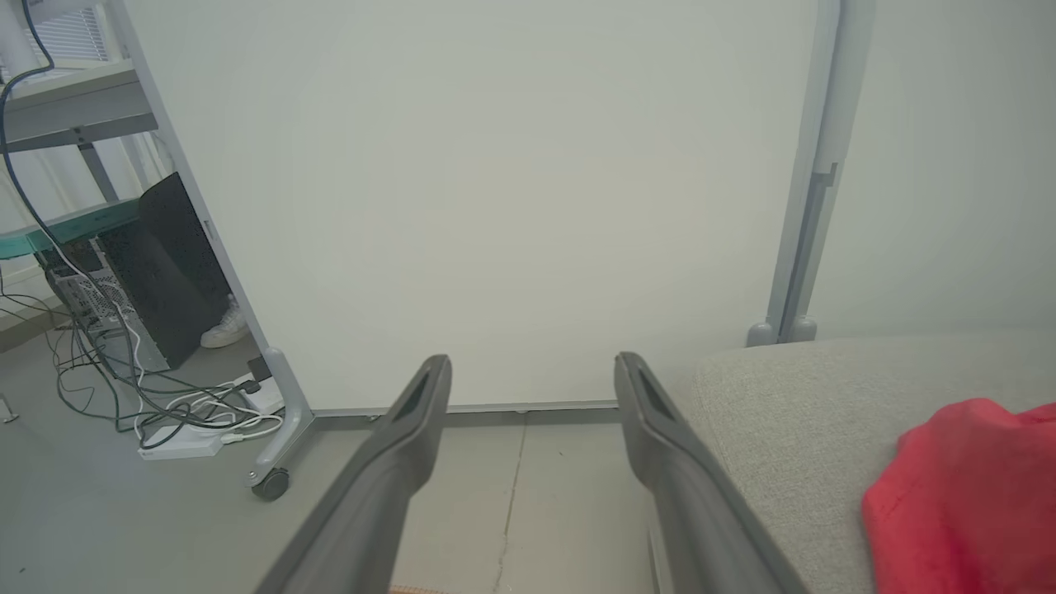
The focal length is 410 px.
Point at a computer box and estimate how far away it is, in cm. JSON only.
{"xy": [174, 310], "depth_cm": 129.9}
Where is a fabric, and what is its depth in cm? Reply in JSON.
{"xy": [959, 504], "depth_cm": 20.7}
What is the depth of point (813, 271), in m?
0.664
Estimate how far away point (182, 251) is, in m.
1.278
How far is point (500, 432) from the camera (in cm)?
84.9
